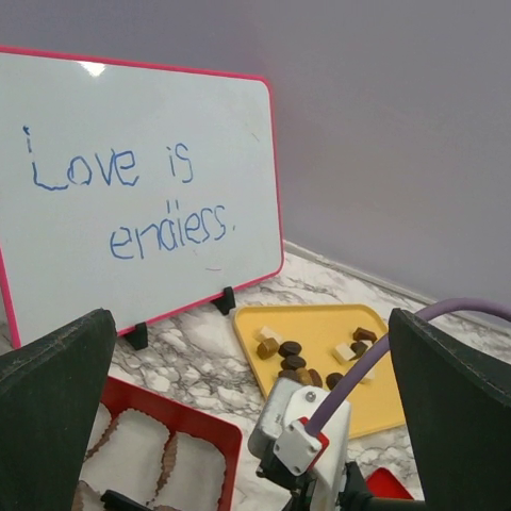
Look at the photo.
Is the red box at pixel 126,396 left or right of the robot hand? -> left
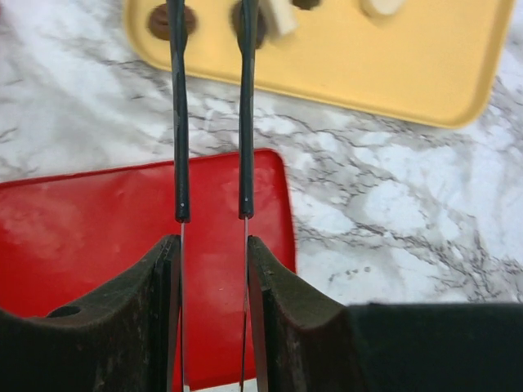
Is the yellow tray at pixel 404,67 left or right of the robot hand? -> right
